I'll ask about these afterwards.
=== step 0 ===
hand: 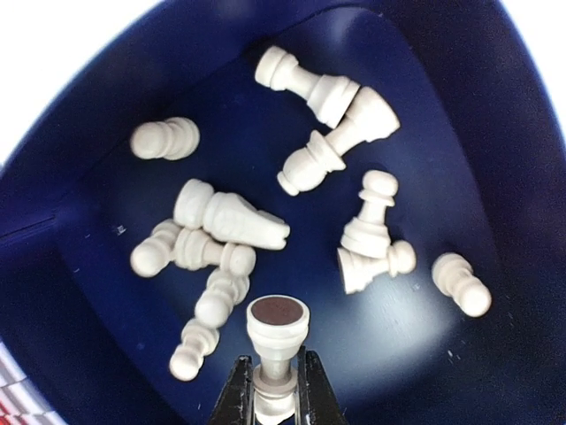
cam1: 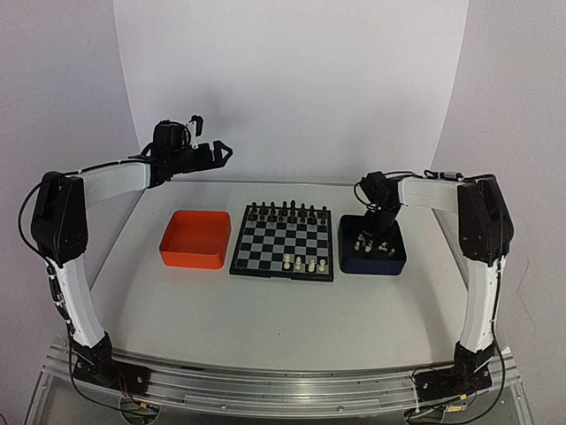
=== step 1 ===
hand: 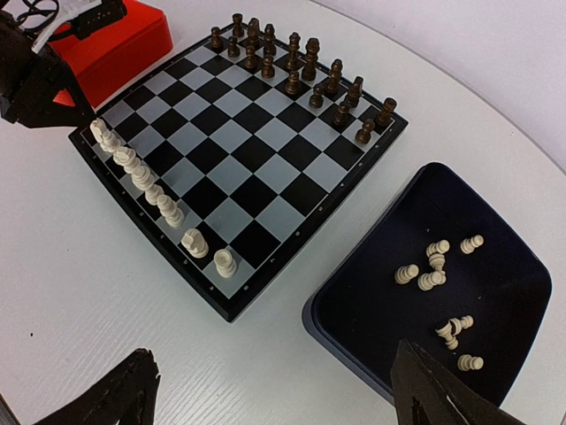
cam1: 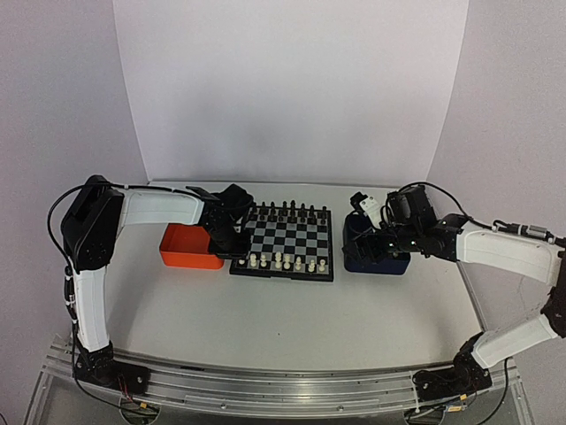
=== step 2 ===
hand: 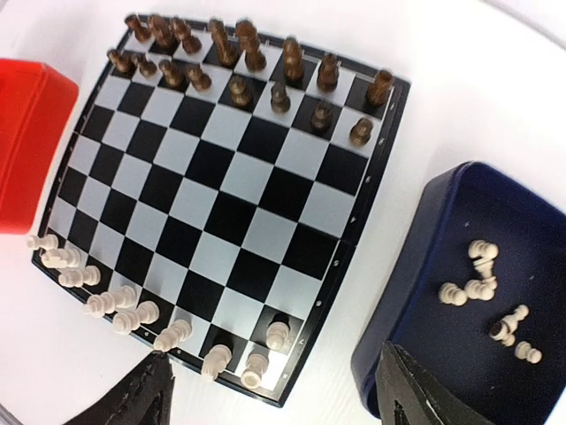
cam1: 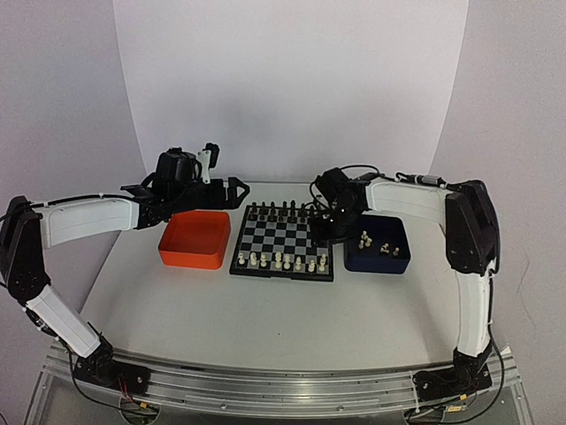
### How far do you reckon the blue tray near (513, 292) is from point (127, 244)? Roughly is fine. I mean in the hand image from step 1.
40 centimetres

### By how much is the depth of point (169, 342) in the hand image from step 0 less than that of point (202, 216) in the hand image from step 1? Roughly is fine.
13 centimetres

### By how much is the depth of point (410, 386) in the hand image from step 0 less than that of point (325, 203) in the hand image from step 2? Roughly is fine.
10 centimetres

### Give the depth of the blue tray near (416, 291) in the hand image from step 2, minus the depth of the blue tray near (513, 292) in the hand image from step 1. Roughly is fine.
-8 centimetres

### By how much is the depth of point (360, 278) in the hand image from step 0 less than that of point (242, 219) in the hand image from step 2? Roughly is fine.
12 centimetres

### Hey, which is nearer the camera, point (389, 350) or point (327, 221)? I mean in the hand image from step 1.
point (389, 350)

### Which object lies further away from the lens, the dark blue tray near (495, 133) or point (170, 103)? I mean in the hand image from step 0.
point (170, 103)

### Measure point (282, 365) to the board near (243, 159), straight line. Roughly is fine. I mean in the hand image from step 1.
19 centimetres

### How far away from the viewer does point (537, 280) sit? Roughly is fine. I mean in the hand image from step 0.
8 centimetres

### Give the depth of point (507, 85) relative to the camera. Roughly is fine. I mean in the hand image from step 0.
5 centimetres

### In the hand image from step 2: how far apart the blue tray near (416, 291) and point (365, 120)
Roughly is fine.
12 centimetres

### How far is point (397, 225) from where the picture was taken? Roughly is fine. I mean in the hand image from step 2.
23 centimetres

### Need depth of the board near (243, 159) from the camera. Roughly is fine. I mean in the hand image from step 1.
28 centimetres

